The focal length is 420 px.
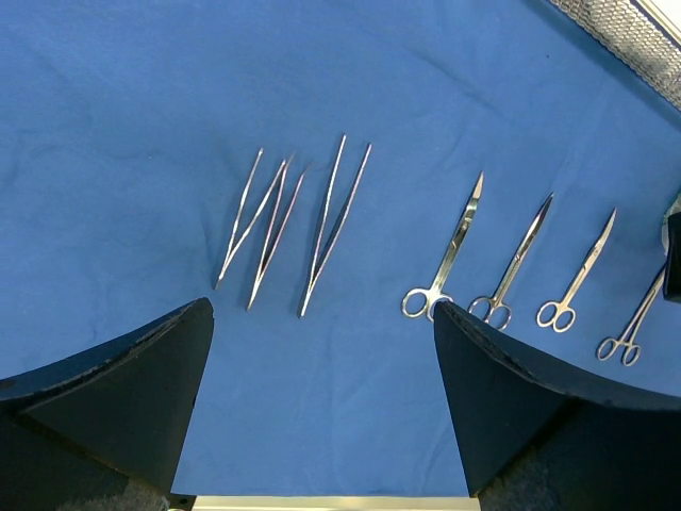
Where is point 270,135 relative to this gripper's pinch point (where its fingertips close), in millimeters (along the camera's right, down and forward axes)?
(-39, -98, 123)

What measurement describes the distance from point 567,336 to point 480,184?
22.0 centimetres

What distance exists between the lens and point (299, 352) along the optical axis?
0.34m

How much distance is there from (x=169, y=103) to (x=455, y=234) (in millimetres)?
234

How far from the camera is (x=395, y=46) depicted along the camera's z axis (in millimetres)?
279

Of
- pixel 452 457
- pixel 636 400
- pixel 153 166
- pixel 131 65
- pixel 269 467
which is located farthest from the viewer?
pixel 452 457

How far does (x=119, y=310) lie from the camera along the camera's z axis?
0.908ft

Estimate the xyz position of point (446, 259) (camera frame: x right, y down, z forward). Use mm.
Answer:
(91, -1, 354)

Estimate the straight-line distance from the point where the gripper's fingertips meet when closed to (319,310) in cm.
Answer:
18.2

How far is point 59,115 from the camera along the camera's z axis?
230mm

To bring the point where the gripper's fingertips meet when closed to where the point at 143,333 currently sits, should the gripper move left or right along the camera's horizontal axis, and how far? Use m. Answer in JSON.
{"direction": "left", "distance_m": 0.045}

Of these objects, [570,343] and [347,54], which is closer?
[347,54]

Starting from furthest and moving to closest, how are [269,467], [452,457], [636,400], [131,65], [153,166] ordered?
[452,457]
[269,467]
[153,166]
[131,65]
[636,400]

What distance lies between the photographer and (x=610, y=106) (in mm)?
358

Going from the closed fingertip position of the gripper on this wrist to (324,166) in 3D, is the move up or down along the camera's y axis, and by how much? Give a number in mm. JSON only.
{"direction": "up", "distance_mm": 82}

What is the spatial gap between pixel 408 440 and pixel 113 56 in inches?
15.55

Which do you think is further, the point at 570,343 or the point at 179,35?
the point at 570,343

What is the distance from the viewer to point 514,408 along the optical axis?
8.3cm

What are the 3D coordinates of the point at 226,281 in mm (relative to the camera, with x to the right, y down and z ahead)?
(-79, 15, 295)

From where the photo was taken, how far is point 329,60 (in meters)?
0.27

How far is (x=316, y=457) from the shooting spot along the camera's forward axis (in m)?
0.38

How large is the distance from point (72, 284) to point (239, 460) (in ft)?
0.64

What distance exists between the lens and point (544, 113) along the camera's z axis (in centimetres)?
33.7

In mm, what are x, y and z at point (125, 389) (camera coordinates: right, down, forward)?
(-46, 28, 89)

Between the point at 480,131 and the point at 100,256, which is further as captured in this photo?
the point at 480,131

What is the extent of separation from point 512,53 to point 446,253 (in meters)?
0.16

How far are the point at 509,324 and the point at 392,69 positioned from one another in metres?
0.26
